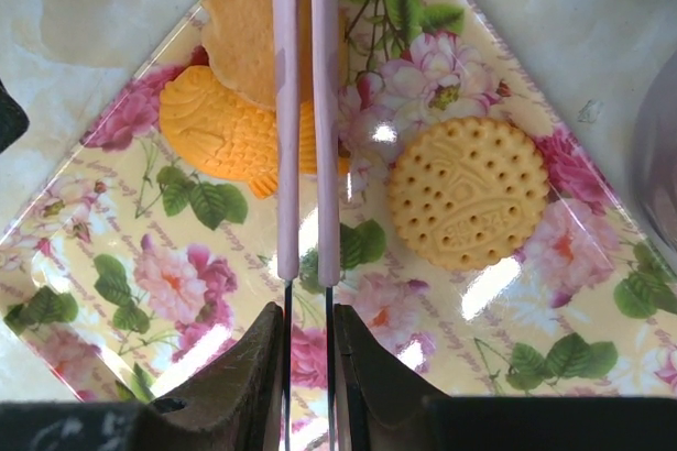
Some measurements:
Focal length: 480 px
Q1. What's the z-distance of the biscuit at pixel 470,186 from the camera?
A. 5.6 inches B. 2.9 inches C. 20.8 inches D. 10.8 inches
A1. A

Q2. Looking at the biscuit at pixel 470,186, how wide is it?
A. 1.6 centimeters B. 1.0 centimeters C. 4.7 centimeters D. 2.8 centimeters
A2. C

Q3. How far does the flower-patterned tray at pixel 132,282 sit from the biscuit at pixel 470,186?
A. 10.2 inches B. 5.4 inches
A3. B

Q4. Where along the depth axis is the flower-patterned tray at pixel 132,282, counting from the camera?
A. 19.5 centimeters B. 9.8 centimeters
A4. A

